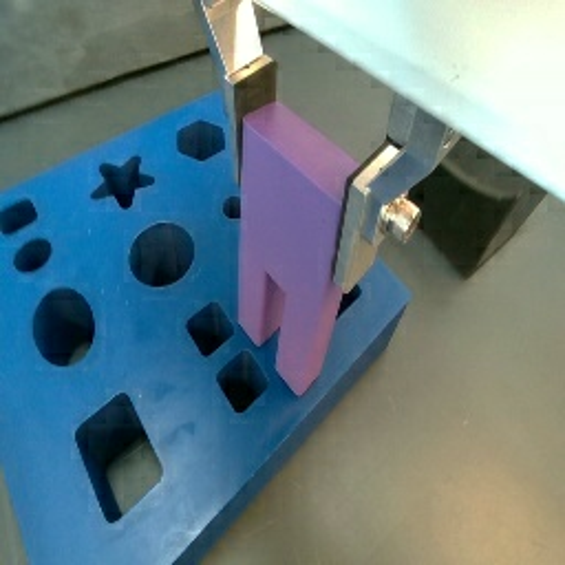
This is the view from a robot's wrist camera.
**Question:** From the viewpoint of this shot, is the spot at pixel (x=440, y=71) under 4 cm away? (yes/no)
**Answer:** no

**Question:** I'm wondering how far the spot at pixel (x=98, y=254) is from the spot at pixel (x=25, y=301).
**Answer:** approximately 4.5 cm

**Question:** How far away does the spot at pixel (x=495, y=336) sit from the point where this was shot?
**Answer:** approximately 28.2 cm

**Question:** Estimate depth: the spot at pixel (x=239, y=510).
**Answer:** approximately 19.7 cm

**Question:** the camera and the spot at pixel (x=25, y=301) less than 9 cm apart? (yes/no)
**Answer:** no

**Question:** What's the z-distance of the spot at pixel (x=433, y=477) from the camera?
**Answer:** approximately 22.6 cm

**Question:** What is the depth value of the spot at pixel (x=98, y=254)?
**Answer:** approximately 22.6 cm

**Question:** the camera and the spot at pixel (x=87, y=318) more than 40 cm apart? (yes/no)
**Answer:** no

